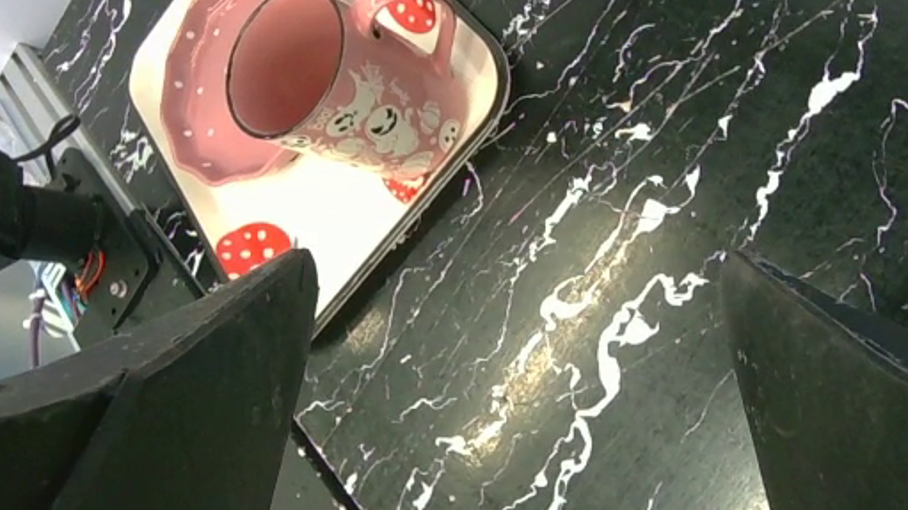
[request] Estimate the distance between the camera and the tray at (336, 210). Report lengths in inches. Format: JSON
[reply] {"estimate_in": 19.2}
[request] Which direction and how far sideways to align the fingertips with the tray at (336, 210)? Report lengths in inches. Format: JSON Use signs: + is right.
[reply] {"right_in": -5.1}
